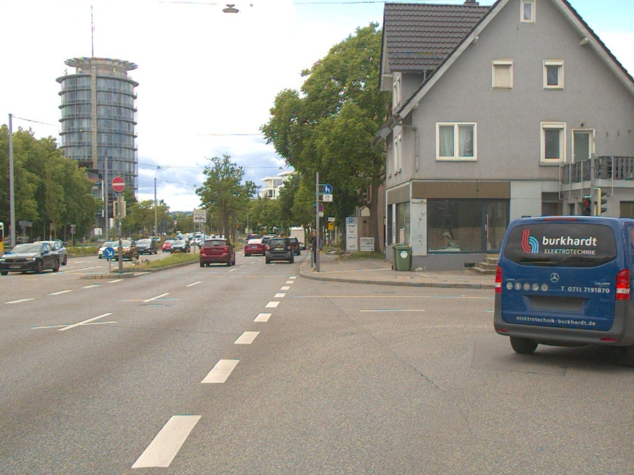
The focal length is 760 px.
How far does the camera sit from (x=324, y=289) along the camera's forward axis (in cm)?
2315

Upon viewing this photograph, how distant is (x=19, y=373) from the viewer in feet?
28.3

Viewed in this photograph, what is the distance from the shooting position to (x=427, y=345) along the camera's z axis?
11.2m

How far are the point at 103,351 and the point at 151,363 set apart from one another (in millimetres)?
1211

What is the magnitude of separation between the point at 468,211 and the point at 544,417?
3180 centimetres

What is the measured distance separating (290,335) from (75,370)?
13.6 ft

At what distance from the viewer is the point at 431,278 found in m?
26.1

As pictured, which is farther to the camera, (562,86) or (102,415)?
(562,86)

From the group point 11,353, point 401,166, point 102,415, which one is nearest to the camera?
point 102,415

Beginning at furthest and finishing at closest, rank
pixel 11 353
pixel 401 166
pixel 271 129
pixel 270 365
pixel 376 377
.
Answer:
pixel 271 129 > pixel 401 166 > pixel 11 353 > pixel 270 365 > pixel 376 377

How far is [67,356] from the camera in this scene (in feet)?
32.4

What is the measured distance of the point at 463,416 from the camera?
6.56m

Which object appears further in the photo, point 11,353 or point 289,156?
point 289,156

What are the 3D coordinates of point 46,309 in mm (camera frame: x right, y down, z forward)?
(-5790, 1478, 16650)

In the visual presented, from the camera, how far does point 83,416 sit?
6690mm

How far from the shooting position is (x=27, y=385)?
7898 millimetres

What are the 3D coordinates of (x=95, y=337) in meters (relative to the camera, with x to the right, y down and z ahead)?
(-3.38, 1.45, 11.81)

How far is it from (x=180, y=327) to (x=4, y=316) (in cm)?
427

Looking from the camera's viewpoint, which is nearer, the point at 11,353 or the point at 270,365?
the point at 270,365

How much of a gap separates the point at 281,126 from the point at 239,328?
38.0 meters

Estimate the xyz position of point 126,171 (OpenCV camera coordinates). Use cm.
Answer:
(-800, -267, 3250)

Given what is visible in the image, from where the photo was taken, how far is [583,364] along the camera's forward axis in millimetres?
9810

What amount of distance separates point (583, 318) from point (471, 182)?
882 inches
